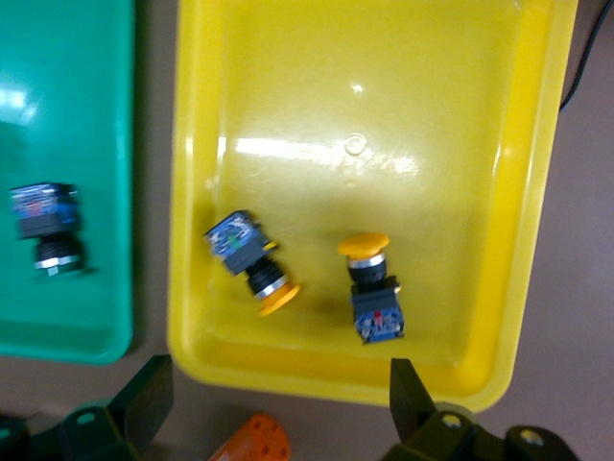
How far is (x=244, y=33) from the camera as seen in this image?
0.283 metres

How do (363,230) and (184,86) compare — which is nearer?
(184,86)

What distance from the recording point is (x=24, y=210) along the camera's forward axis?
288mm

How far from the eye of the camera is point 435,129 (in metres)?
0.280

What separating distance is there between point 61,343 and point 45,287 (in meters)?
0.052

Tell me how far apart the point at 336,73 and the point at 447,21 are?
3.48 inches

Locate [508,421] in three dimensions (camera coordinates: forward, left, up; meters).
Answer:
(0.305, -0.165, -0.157)

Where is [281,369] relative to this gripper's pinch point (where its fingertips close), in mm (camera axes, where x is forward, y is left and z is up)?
(136, 12, -51)

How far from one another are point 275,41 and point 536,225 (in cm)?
23.4

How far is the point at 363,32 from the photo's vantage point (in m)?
0.276

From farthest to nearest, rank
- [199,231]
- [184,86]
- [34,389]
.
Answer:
[34,389], [199,231], [184,86]

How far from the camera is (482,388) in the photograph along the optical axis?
28.1 cm

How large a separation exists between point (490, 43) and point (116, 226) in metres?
0.327

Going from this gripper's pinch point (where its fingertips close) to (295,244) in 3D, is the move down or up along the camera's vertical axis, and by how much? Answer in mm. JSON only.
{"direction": "up", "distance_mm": 50}

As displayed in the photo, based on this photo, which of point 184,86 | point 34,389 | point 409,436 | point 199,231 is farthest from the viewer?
point 34,389

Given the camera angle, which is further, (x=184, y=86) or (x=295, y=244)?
(x=295, y=244)

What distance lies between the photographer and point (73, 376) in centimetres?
33.3

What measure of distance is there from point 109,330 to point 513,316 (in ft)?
1.085

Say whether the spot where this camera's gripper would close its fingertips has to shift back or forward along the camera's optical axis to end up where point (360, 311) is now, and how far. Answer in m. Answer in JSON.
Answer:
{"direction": "forward", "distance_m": 0.115}

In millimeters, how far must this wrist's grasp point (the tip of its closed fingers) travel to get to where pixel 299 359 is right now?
152

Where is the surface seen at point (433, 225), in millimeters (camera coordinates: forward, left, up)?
(290, -97, 5)

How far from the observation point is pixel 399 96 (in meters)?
0.279

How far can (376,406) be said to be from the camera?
31.3cm

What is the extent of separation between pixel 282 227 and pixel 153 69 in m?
0.162

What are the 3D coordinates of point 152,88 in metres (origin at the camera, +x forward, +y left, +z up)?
(0.295, 0.126, 0.114)

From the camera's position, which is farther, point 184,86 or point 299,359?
point 299,359

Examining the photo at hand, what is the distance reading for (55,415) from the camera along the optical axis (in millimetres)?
340
